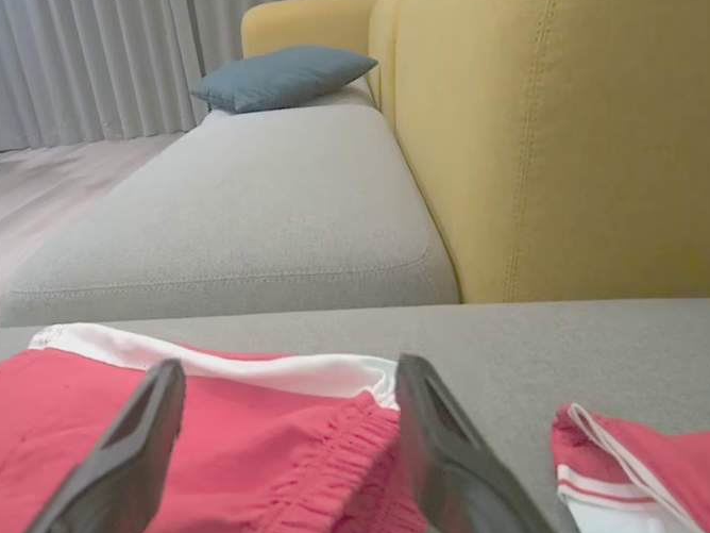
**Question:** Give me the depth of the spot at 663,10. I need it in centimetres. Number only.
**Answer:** 42.6

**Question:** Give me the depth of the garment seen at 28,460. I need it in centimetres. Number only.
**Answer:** 20.5

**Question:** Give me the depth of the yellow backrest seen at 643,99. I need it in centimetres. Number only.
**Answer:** 44.8

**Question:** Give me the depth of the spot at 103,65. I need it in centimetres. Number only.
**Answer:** 347.6

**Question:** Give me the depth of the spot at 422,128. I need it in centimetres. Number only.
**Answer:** 92.3

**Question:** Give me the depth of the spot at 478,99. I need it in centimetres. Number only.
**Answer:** 54.7

